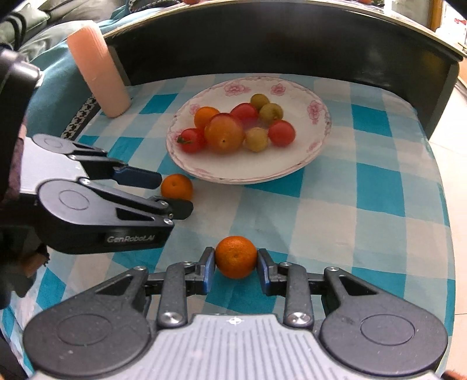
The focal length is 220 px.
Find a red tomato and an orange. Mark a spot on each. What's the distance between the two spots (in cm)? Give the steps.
Red tomato: pixel (281, 132), depth ≈ 21.3 cm
Orange: pixel (235, 253), depth ≈ 13.3 cm
Offset across the image ≈ 11.5 cm
Depth offset = 21.3 - 13.3 = 8.0 cm
Straight-line distance = sqrt(offset across the image^2 + depth offset^2) = sqrt(11.5^2 + 8.0^2) = 14.0 cm
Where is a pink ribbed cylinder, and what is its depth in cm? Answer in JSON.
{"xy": [86, 44], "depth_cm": 20.7}
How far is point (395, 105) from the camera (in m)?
0.24
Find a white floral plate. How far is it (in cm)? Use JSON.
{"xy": [305, 111], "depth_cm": 23.6}
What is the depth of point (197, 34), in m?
0.27
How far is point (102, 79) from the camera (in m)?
0.27
